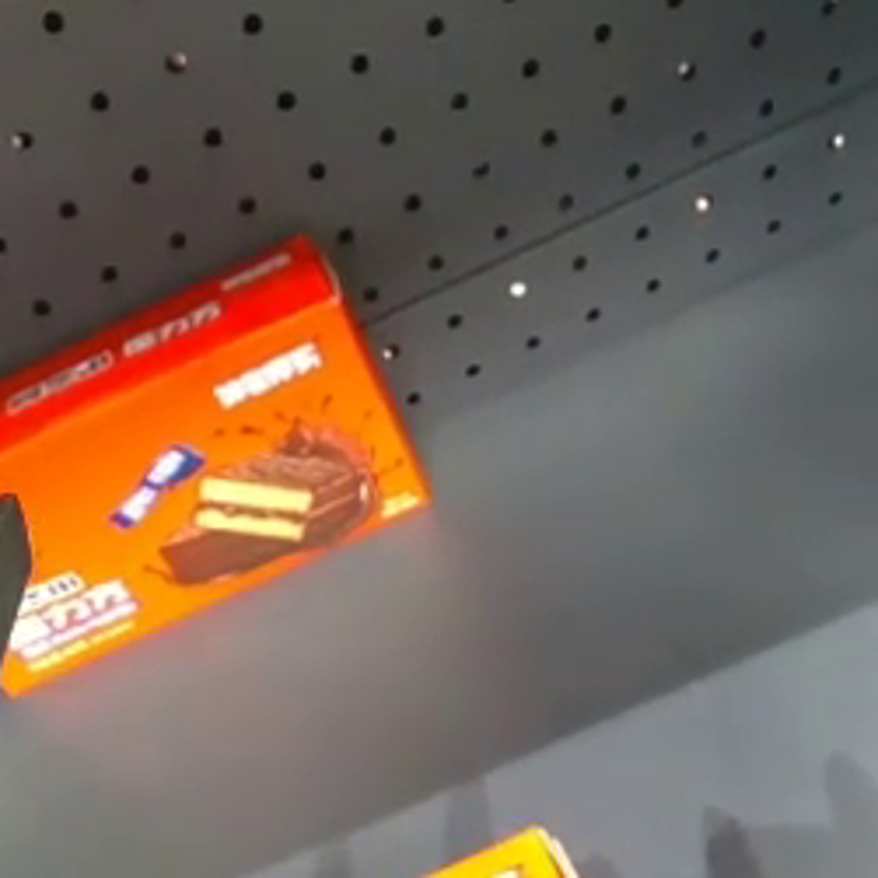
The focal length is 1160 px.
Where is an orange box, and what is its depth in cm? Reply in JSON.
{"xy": [197, 445], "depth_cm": 38.4}
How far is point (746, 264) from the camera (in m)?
0.442
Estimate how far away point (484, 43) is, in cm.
35.7
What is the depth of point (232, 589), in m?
0.438
